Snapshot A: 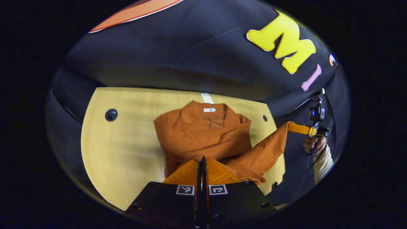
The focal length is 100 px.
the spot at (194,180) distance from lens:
8 cm.
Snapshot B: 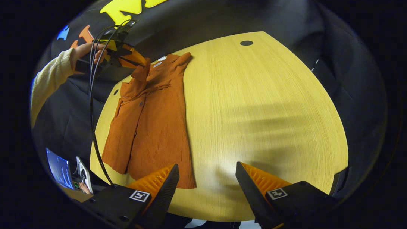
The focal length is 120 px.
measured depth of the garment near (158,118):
34 cm.
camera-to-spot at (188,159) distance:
24 cm.
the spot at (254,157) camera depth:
20 cm.
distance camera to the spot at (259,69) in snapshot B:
30 cm.
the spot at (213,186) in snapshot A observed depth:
7 cm.
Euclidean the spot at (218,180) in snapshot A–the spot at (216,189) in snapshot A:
2 cm.
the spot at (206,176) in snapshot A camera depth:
9 cm.
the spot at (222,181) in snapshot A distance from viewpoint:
8 cm.
